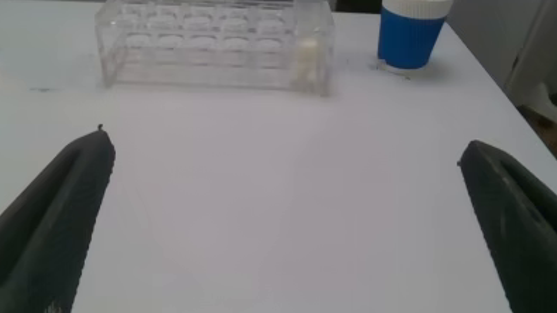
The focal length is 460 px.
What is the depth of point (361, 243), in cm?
32.9
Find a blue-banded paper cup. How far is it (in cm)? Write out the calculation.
Location: (413, 11)
Edge pixels: (381, 20), (442, 26)
Apparent size = sqrt((442 - 381)^2 + (26 - 20)^2) = 61 px
True size: about 6.4 cm
Distance = focal length * true size / apparent size = 460 * 6.4 / 61 = 48.3 cm
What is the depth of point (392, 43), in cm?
51.1
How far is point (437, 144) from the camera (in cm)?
42.2
